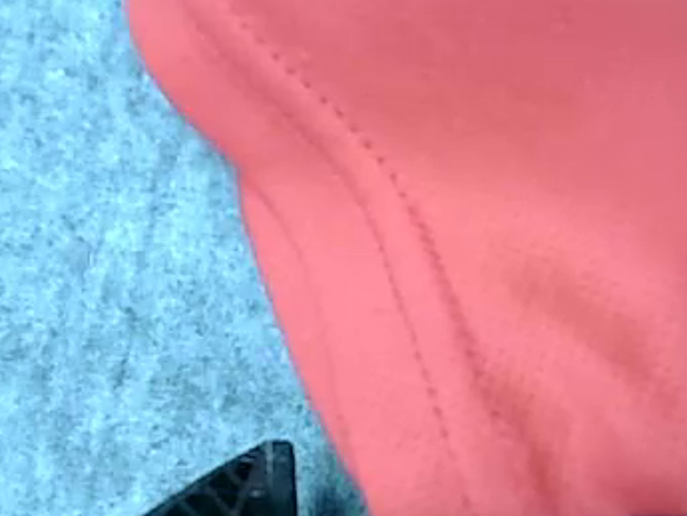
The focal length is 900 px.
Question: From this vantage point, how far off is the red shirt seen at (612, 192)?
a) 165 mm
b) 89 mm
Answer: b

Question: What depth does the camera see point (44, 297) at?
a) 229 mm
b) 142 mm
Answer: b

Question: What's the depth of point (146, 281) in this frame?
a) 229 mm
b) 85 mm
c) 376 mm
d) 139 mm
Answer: d

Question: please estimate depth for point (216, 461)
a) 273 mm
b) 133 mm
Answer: b

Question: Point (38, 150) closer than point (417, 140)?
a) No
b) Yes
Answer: a

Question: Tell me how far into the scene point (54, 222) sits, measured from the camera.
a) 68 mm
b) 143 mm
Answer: b

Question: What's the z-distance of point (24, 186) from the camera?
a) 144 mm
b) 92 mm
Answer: a

